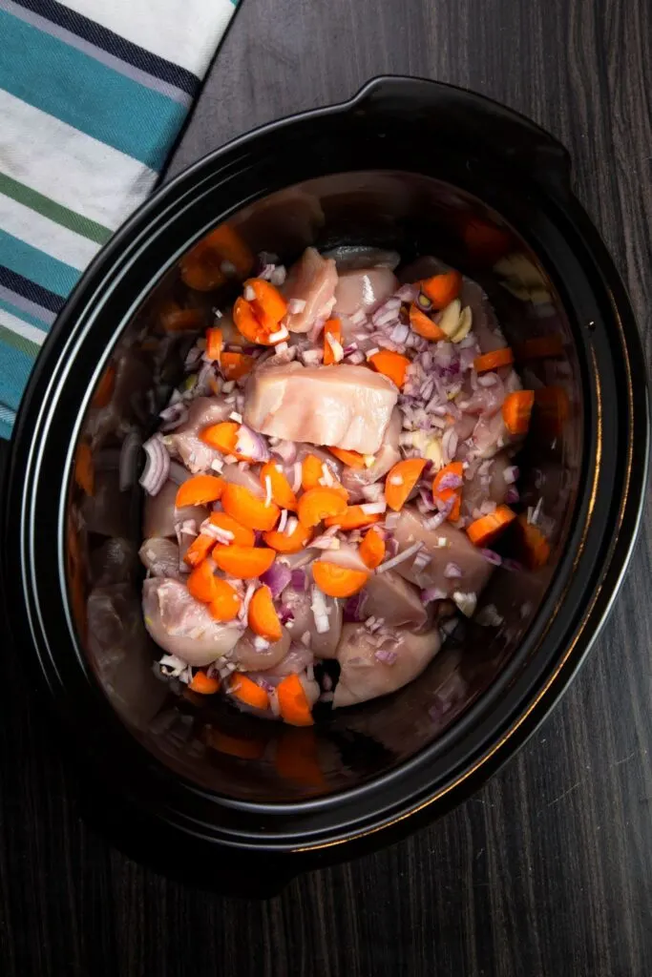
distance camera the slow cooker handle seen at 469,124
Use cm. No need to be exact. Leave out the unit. 43
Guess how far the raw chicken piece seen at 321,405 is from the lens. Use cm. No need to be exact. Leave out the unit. 47
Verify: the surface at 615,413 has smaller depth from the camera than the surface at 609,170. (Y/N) Y
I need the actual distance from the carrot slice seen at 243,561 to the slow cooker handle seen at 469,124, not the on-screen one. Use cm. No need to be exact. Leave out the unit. 21
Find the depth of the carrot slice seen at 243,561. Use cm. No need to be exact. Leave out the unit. 47
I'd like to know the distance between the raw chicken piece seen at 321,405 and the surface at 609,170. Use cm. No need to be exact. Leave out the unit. 19
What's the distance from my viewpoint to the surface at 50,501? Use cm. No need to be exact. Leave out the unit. 43
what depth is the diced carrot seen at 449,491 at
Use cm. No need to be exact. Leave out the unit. 48
